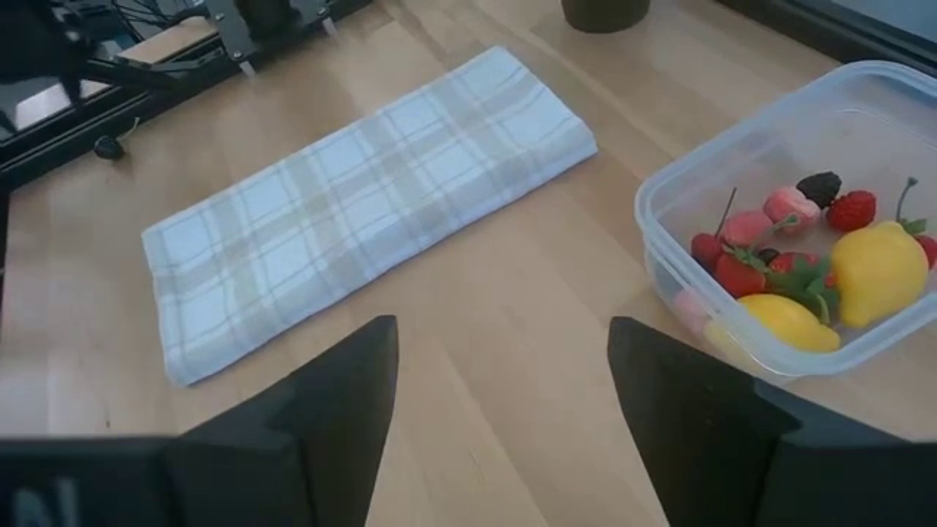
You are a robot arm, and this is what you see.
Query: Compute the norm of the vector from the bare wooden counter at 483,264 to the long checked cloth at 368,198.
A) 11.1 centimeters
B) 7.1 centimeters
Result: A) 11.1 centimeters
Query: Which of these two is further from the camera: the fruit at 798,264, the long checked cloth at 368,198?
A) the fruit
B) the long checked cloth
Result: B) the long checked cloth
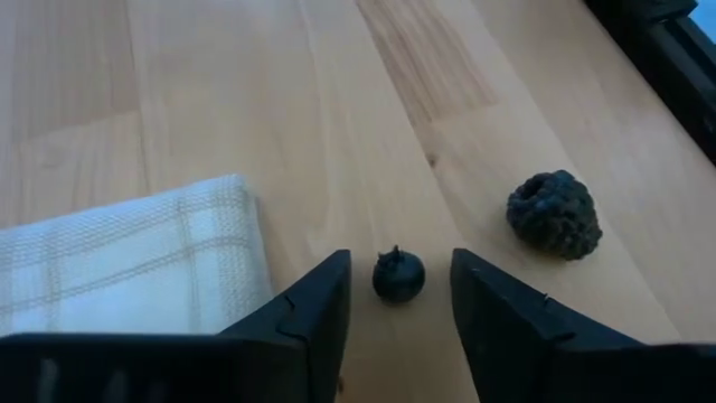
Query: Compute the norm of the vector from the bumpy dark berry at 555,213 to the small dark round berry at 398,274.
A) 2.6 centimeters
B) 8.9 centimeters
C) 4.8 centimeters
Result: C) 4.8 centimeters
